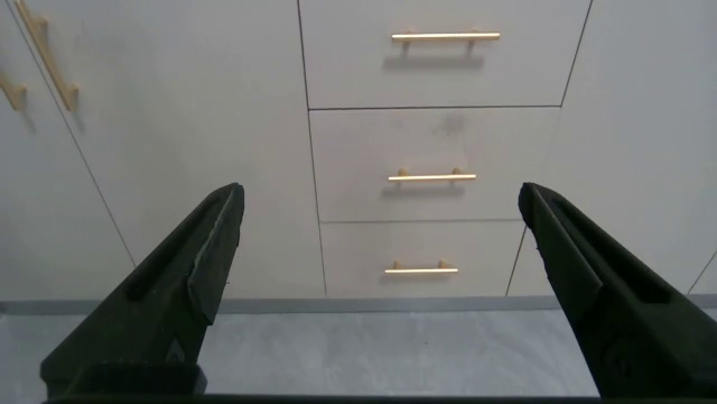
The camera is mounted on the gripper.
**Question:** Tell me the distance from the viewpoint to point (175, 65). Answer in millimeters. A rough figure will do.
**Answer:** 545 millimetres, roughly.

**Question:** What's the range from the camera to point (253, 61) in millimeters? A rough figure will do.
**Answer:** It's 542 millimetres away.

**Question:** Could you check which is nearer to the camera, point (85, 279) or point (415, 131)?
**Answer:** Point (415, 131), by the look of it.

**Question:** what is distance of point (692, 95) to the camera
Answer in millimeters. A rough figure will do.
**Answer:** Roughly 581 millimetres.

